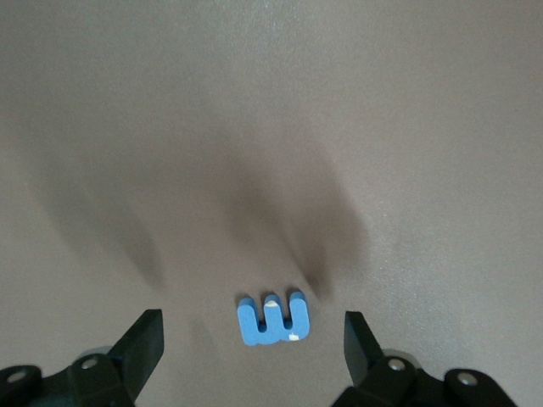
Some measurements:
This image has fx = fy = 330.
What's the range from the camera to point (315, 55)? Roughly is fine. 15cm
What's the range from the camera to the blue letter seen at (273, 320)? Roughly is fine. 17cm
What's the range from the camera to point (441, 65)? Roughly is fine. 15cm
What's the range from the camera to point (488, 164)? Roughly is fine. 16cm
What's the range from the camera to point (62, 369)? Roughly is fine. 19cm
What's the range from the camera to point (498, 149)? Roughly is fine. 15cm
